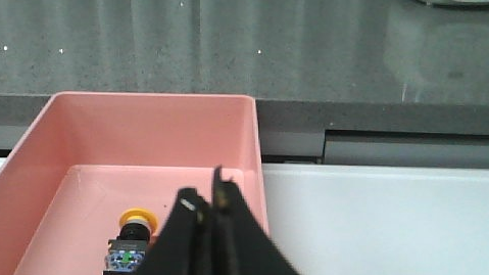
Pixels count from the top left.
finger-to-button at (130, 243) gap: 37.0 centimeters.
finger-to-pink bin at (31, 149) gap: 44.0 centimeters.
